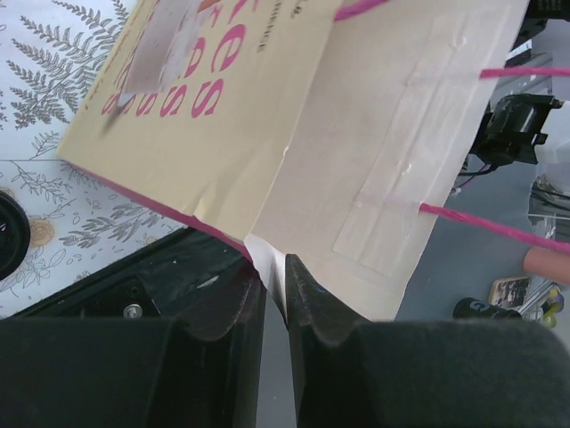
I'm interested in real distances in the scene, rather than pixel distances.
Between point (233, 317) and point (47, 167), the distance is 31.6 cm.
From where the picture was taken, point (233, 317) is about 7.8 cm away.
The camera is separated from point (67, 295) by 34.7 cm.
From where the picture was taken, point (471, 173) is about 59.0 cm away.
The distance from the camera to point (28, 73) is 29.2 cm.
